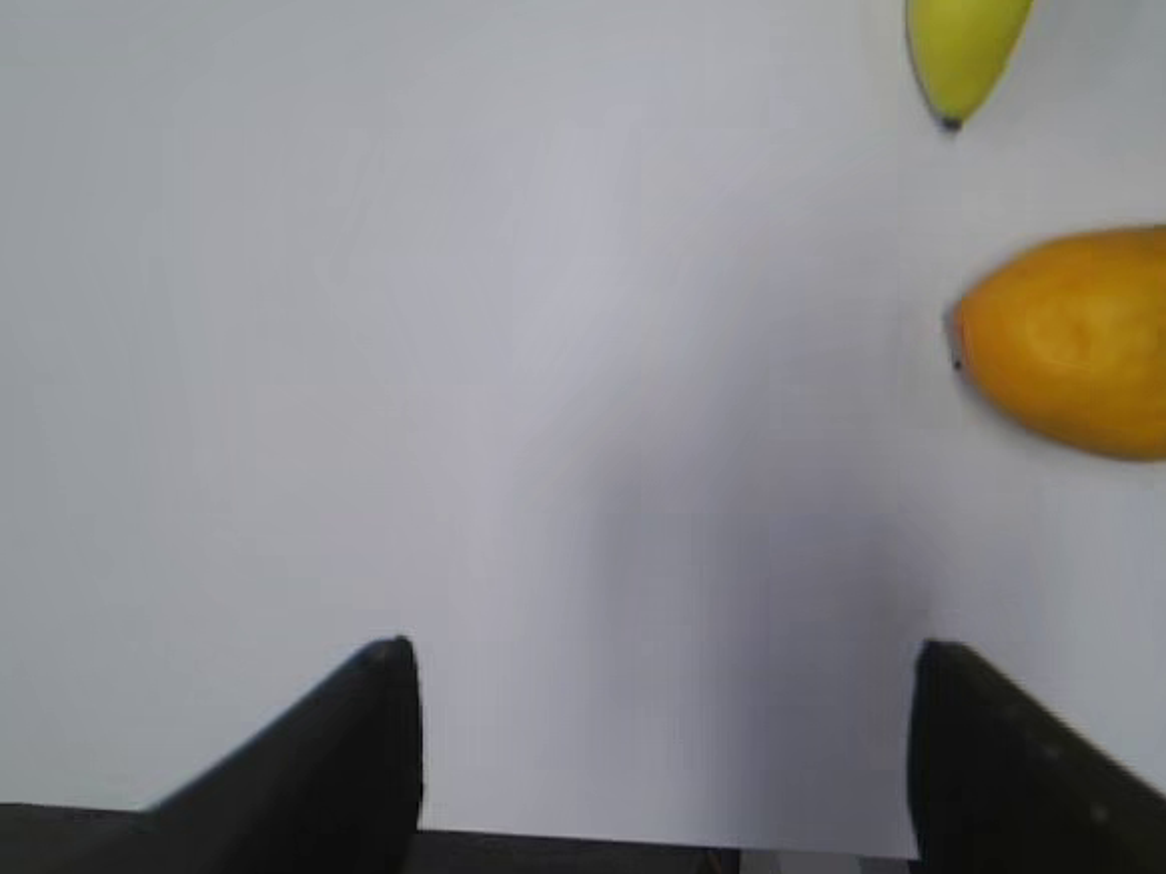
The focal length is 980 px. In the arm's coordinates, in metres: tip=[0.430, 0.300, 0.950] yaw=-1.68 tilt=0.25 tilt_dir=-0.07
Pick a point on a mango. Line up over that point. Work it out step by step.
Mango: at (1132, 337)
Spot straight below the gripper: (657, 491)
Offset right in the picture ≈ 0.112 m
Offset up in the picture ≈ 0.045 m
Picture right, in the arm's axes = (cos(yaw), sin(yaw)) = (cos(-1.68), sin(-1.68)) = (-0.109, -0.994)
Picture up, in the arm's axes = (-sin(yaw), cos(yaw)) = (0.994, -0.109)
Move = offset right × picture right + offset up × picture up = 0.112 × (-0.109, -0.994) + 0.045 × (0.994, -0.109) = (0.033, -0.116) m
Target = tip + move = (0.430, 0.300) + (0.033, -0.116) = (0.463, 0.184) m
Distance to move = √(0.033² + (-0.116)²) = 0.121 m
Lined up to begin with (within 0.02 m)? 0.121 ≥ 0.02, so no
